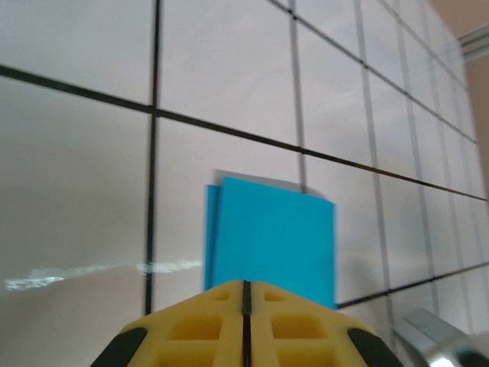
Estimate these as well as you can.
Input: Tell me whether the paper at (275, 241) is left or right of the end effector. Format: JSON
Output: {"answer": "right"}
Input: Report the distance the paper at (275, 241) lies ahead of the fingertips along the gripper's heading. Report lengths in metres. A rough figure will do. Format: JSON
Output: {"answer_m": 0.07}
